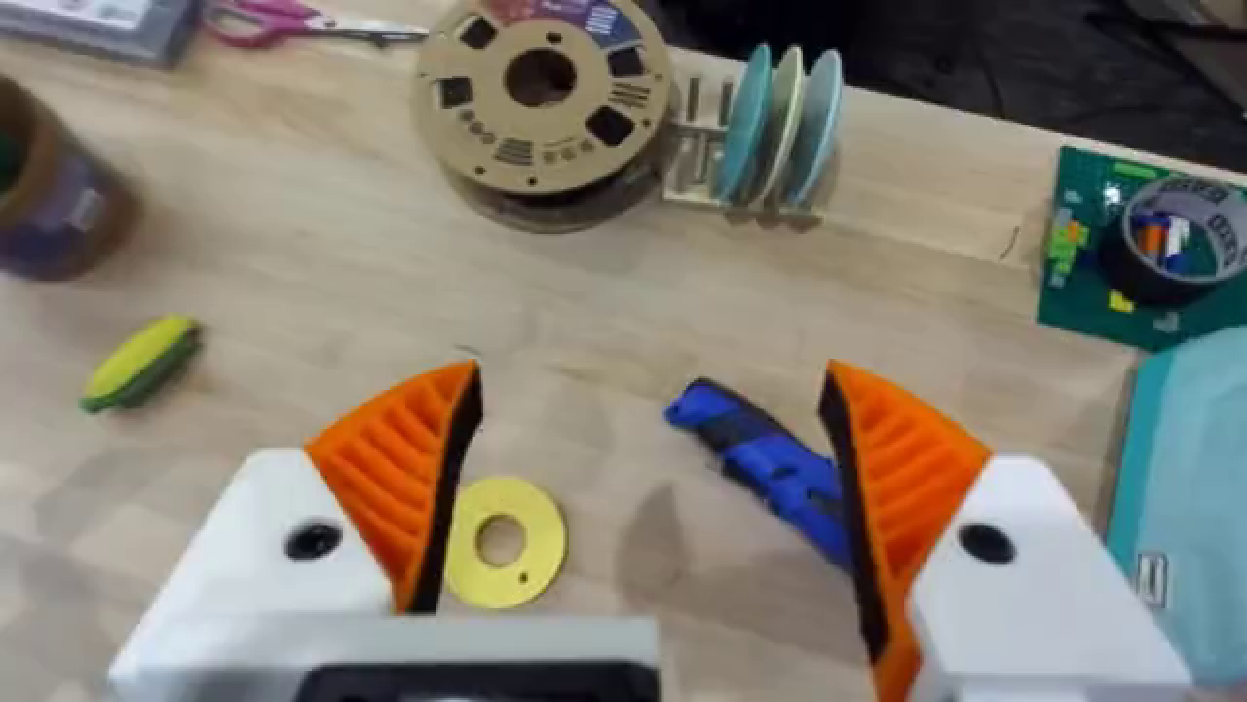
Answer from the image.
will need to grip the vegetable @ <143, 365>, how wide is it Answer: 0.040 meters.
